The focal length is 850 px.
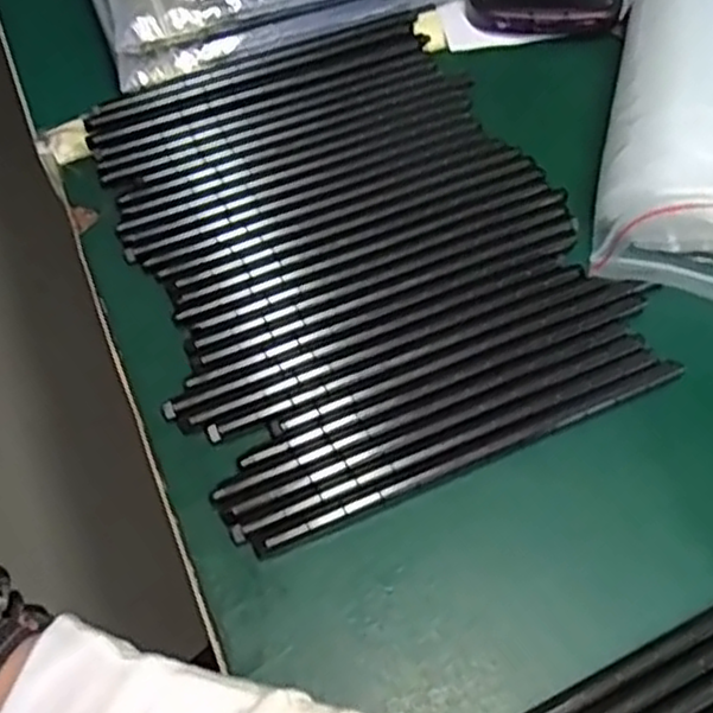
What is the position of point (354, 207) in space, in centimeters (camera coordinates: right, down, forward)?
(-0.1, -6.8, 37.9)

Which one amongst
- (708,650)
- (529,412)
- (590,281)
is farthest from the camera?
(590,281)

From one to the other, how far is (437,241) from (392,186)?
0.038 m

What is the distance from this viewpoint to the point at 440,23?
45.4 cm

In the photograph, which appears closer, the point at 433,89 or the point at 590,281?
the point at 590,281

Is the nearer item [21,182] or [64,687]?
[64,687]

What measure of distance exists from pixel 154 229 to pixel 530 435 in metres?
0.185

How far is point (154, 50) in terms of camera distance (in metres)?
0.409

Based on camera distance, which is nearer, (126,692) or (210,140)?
(126,692)

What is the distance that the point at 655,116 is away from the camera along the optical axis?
0.361m

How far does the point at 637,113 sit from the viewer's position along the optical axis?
36.9 centimetres

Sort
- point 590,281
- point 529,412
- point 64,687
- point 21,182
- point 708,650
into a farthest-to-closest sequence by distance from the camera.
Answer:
point 21,182, point 590,281, point 529,412, point 708,650, point 64,687

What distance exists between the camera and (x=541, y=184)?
1.260ft

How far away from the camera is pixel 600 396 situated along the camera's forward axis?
0.327 m

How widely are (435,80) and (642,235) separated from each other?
0.138 metres

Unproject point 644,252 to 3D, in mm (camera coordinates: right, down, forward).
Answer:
(124, -45, 363)

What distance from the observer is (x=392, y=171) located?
0.392m

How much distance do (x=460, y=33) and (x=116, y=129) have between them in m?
0.191

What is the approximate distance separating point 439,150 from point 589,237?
0.083 m

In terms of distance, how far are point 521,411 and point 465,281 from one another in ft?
0.210

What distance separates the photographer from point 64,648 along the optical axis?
0.247 meters

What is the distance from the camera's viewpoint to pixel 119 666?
0.821ft

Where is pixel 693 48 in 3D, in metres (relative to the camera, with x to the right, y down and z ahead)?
(0.154, -0.141, 0.381)
